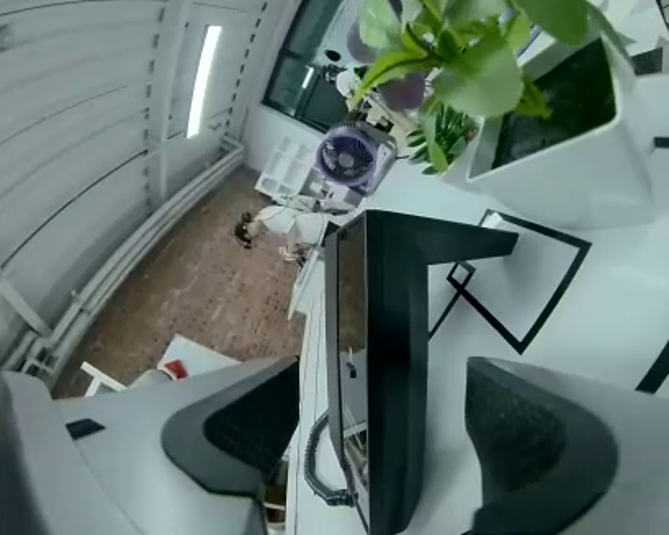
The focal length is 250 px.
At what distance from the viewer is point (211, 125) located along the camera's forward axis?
10.574 ft

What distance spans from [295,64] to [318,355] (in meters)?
4.277

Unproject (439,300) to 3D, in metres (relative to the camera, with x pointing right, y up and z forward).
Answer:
(0.086, -0.029, 0.194)

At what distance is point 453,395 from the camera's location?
140 millimetres

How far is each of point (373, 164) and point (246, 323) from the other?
100.02 inches

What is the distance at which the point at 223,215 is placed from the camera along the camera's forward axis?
3413 millimetres

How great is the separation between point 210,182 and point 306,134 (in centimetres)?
163.6

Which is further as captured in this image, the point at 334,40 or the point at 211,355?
the point at 334,40

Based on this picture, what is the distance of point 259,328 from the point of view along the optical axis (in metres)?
2.745

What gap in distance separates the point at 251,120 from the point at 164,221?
2.164 m

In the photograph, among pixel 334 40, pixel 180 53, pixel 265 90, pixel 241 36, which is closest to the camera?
pixel 180 53

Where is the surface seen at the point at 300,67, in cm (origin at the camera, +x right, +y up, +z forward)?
(-66.1, 307.3, 318.4)

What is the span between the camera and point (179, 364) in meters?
1.701

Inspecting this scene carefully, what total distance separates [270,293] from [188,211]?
1.616 meters

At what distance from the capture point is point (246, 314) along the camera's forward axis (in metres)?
2.777

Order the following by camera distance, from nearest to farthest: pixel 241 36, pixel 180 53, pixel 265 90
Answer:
pixel 180 53, pixel 241 36, pixel 265 90

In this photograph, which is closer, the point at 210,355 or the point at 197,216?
the point at 210,355

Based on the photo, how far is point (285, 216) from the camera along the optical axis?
223.3cm

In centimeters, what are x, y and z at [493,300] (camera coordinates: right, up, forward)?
(10.0, -2.4, 13.9)

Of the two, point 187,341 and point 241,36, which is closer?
point 187,341

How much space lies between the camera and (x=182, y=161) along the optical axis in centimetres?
302.3

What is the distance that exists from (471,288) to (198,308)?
290.9cm

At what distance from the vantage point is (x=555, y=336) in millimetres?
90
